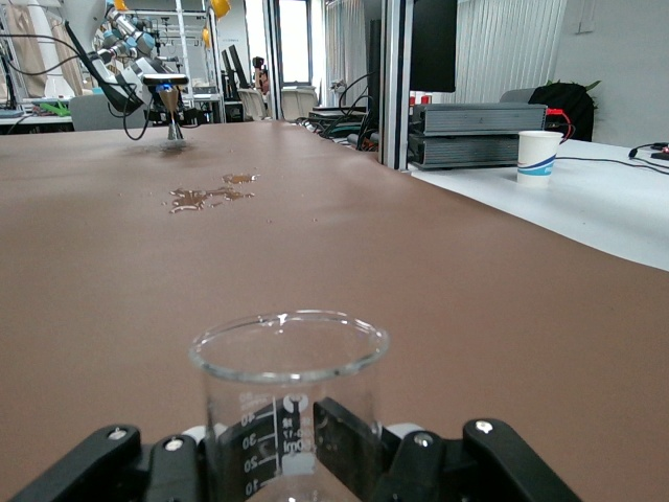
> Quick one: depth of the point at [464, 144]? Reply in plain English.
In camera coordinates, the point at [464, 144] has a depth of 0.808 m.
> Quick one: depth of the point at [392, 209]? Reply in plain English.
In camera coordinates, the point at [392, 209] has a depth of 0.542 m.
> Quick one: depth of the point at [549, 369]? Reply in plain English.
In camera coordinates, the point at [549, 369] has a depth of 0.242 m.
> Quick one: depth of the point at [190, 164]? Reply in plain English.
In camera coordinates, the point at [190, 164] has a depth of 0.873 m.
